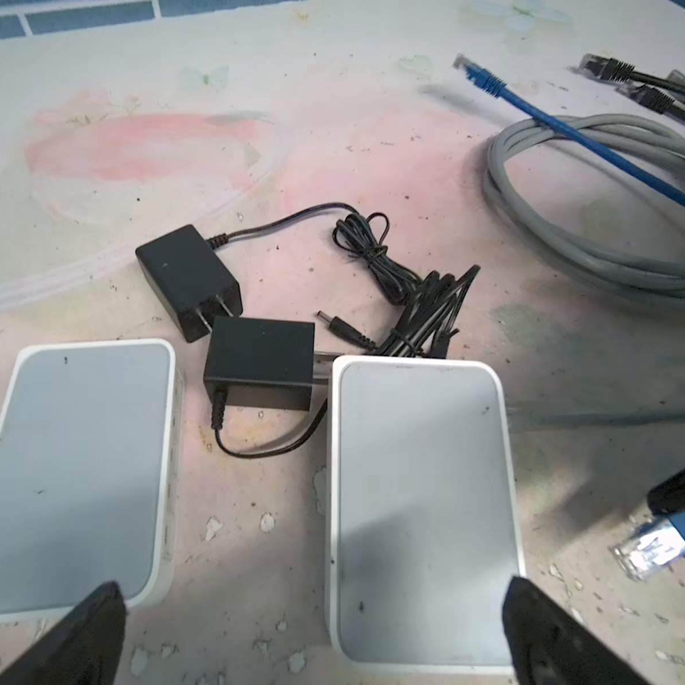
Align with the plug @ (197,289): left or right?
Left.

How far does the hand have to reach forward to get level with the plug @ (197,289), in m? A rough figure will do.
0.13m.

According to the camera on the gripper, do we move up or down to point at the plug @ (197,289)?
Up.

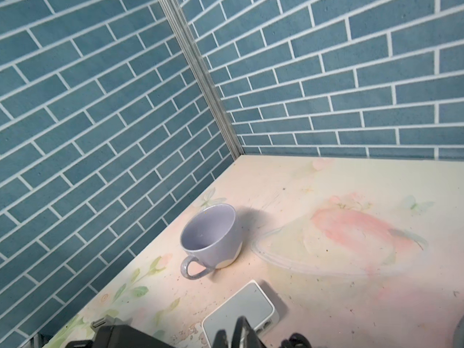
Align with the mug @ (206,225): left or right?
Left.

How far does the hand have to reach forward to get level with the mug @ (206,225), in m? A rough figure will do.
0.38m.

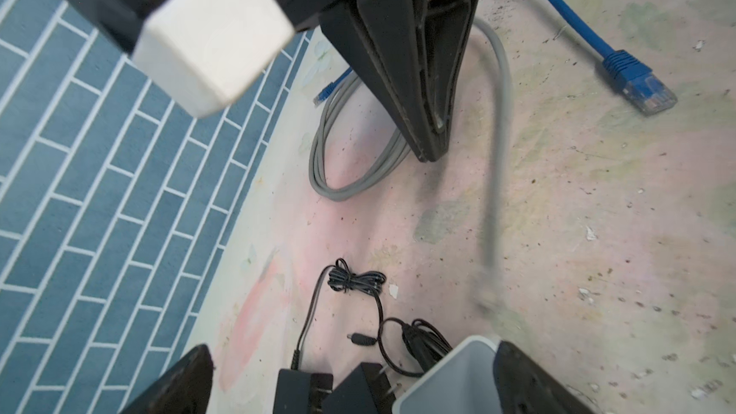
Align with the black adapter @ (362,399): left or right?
Right.

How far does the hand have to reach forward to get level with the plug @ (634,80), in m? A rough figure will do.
0.11m.

